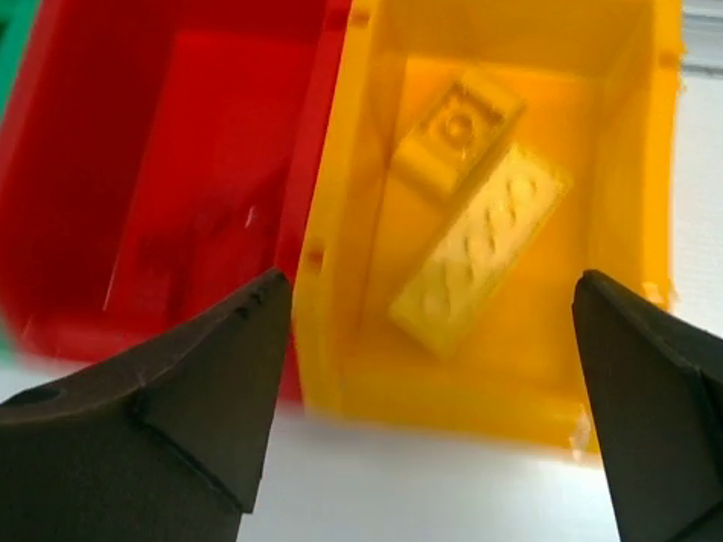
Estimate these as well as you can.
**As the image shows it, is the yellow brick near <437, 308> left or right of the red bin near <149, 178>?
1) left
2) right**
2) right

**From the yellow brick near <437, 308>, which vertical direction in the image leads to the red bin near <149, 178>? Choose up or down.
1) down
2) up**
2) up

